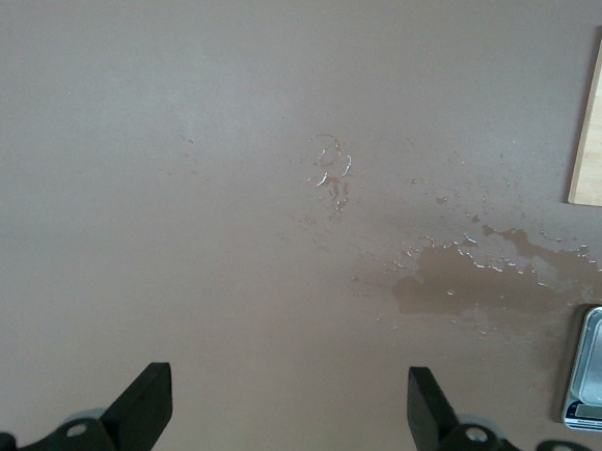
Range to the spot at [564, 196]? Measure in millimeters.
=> 564 mm
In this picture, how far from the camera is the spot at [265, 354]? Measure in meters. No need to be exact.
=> 0.63 m
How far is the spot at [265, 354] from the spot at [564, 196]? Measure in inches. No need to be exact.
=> 20 in
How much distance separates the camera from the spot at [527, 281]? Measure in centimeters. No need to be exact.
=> 59 cm
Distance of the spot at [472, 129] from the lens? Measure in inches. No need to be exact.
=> 22 in
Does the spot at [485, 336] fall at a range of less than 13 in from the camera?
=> No
